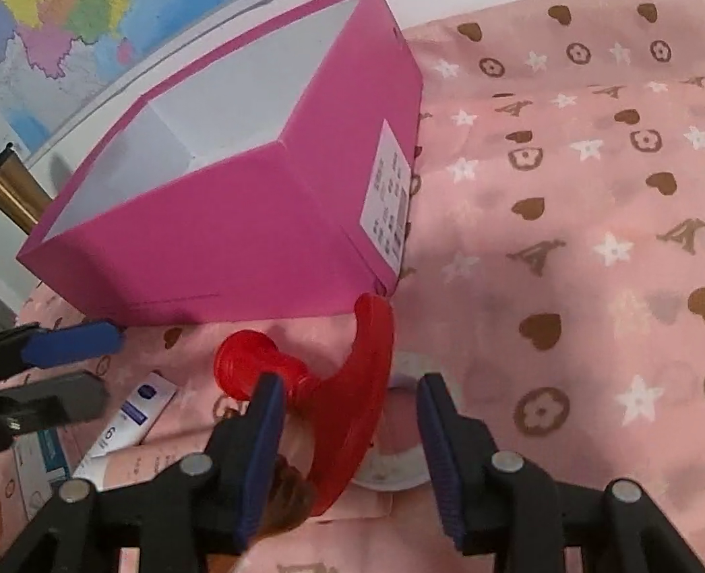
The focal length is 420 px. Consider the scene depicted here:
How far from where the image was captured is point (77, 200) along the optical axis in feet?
1.05

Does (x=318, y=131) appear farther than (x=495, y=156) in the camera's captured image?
No

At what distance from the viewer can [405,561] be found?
125mm

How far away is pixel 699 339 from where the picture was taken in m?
0.12

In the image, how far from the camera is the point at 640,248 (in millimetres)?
158

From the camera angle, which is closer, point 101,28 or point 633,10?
point 633,10

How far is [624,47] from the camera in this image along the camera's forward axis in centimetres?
24.6

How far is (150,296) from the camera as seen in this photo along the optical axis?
0.25 metres

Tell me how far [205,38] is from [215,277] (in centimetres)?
30.9

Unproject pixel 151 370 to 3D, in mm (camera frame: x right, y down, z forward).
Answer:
(-140, 59, 262)

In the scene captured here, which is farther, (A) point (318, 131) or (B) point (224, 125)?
(B) point (224, 125)

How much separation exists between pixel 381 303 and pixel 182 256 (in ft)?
0.37

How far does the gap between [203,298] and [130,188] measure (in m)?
0.23

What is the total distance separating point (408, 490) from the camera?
14.3 cm

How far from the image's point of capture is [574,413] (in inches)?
5.23

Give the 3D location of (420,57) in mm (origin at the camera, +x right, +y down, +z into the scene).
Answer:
(60, -198, 317)

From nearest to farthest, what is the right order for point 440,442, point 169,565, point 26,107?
point 169,565 < point 440,442 < point 26,107

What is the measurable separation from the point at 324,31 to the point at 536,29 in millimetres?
180

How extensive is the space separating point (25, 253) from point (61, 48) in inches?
13.49

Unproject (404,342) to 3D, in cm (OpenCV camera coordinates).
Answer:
(2.4, 2.6, 18.8)

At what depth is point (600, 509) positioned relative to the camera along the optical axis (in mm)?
62

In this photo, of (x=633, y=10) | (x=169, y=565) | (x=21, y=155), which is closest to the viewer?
(x=169, y=565)

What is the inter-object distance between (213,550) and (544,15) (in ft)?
1.24
